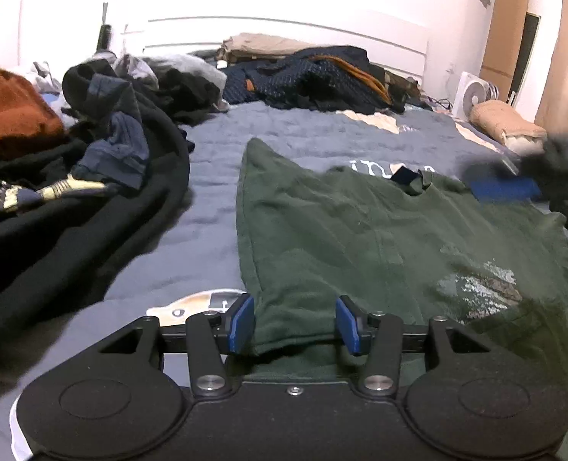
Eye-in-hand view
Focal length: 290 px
camera range to pixel (480, 146) (centimeters):
78.5
distance pixel (513, 112) to pixel (168, 296) (centimeters):
198.8
pixel (422, 338) range from camera (centimeters):
8.7
nearer item, pixel (359, 136) vs pixel (513, 112):
pixel (359, 136)
